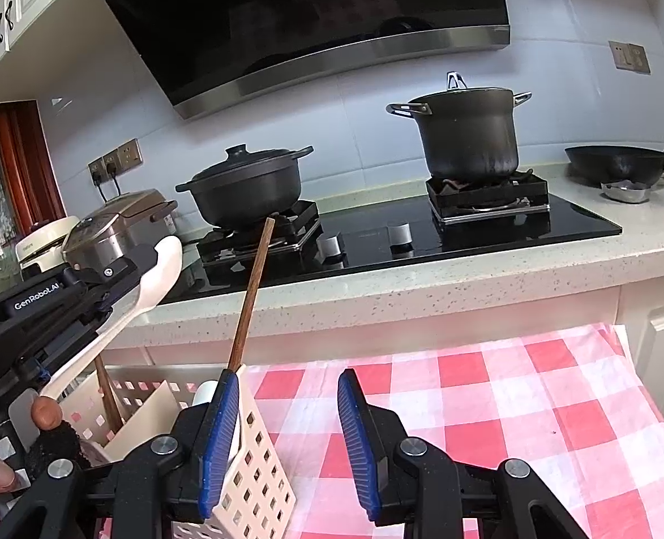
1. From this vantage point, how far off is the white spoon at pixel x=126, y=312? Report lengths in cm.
About 19.1 cm.
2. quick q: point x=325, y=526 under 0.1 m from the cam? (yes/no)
No.
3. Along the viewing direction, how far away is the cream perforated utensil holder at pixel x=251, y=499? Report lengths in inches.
About 7.1 in.
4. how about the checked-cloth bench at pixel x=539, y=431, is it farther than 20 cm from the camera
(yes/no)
Yes.
